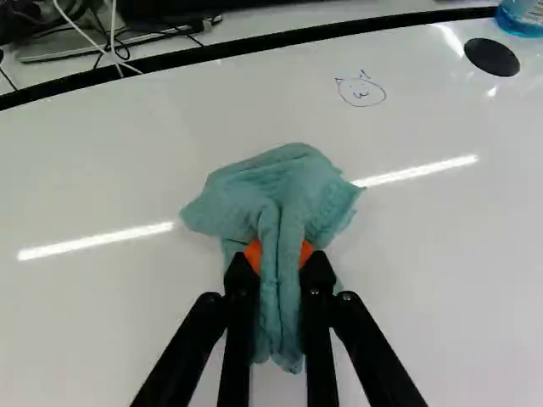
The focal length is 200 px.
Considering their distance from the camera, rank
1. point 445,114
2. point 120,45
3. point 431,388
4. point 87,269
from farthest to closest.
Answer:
point 120,45, point 445,114, point 87,269, point 431,388

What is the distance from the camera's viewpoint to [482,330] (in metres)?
0.18

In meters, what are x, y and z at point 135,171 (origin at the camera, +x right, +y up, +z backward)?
(-0.172, 0.048, -0.242)

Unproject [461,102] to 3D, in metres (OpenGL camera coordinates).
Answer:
(0.254, 0.152, -0.275)

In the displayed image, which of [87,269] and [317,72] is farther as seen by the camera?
[317,72]

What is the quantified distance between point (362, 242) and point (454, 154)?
0.17 meters

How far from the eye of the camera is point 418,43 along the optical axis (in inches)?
12.39

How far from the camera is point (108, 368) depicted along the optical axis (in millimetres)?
172

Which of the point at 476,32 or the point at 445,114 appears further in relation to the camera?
the point at 476,32

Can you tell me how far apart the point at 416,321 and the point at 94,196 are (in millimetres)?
363

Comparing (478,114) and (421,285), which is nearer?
(421,285)

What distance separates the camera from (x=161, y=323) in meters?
0.18

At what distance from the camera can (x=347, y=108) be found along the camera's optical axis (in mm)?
272

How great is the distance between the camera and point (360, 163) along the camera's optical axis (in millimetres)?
243

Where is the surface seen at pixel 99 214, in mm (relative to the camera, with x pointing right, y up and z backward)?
(-200, -4, -223)

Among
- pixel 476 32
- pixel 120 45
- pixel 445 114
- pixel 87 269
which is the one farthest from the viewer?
pixel 476 32

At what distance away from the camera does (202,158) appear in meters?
0.25

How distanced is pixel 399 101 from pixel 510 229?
20.2 centimetres

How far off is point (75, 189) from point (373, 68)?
42.8cm

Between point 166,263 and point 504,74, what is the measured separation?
1.760 ft

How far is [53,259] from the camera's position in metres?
0.21

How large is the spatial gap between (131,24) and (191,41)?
10.0 centimetres

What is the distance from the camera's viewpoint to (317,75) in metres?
0.29
